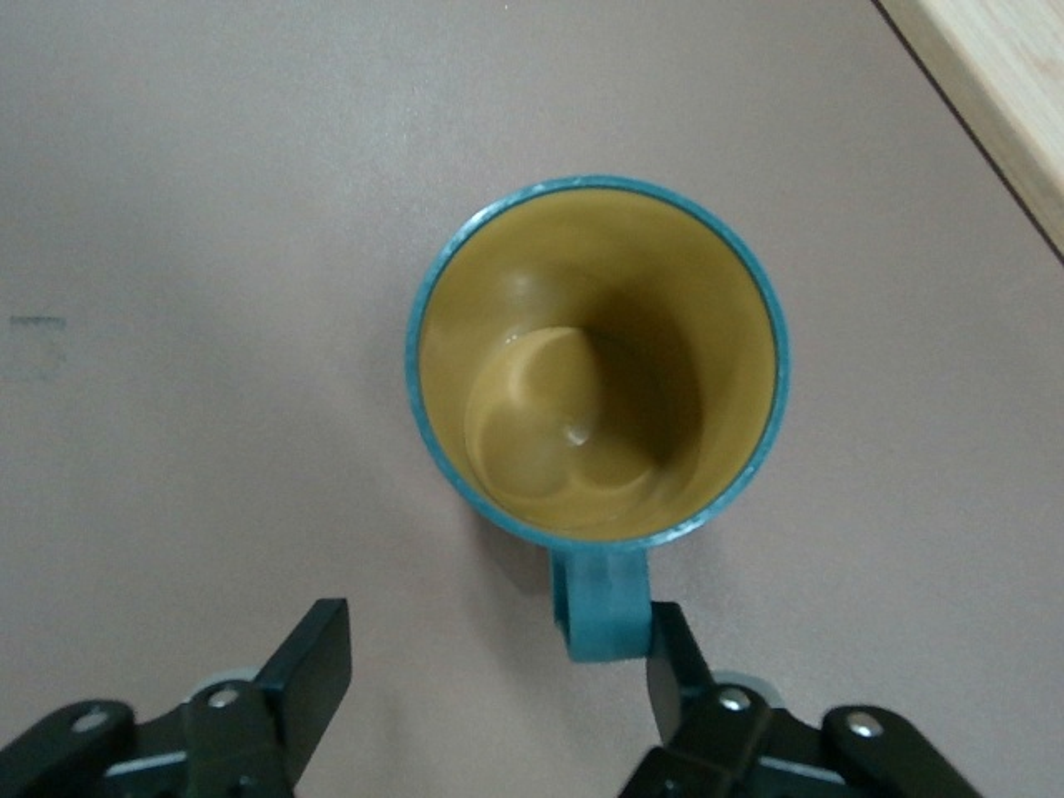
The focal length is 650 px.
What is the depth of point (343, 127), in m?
0.25
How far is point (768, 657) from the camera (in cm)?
21.6
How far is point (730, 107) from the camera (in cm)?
25.9
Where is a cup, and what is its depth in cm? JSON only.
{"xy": [600, 361], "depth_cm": 22.8}
